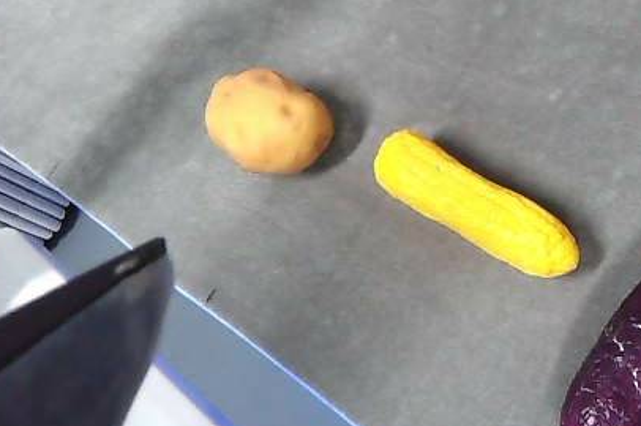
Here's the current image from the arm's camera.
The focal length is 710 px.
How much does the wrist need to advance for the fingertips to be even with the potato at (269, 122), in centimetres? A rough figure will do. 29 centimetres
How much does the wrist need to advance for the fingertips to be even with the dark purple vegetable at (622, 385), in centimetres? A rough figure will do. 12 centimetres
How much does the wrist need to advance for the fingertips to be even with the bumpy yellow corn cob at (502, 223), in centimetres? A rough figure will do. 20 centimetres
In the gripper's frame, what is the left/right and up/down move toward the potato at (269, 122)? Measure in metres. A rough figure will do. Left: 0.09 metres and down: 0.09 metres
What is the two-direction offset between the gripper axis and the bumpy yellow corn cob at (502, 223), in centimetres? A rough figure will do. Right: 4 centimetres and down: 11 centimetres
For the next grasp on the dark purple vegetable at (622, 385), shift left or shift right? Right
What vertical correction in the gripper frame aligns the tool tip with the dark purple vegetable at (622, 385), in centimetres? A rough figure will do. Down: 14 centimetres
